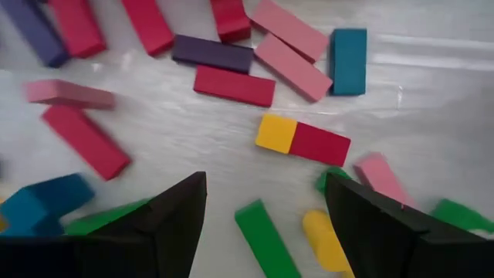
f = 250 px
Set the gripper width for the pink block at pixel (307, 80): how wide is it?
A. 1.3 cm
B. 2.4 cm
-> B
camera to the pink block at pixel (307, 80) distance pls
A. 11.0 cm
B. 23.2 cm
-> B
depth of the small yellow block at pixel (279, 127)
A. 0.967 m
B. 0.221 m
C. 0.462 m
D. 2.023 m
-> B
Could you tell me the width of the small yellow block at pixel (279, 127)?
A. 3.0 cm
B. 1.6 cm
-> A
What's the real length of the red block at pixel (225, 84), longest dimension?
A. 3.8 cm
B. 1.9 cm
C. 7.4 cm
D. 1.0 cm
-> C
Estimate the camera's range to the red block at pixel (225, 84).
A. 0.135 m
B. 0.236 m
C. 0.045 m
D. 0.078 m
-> B
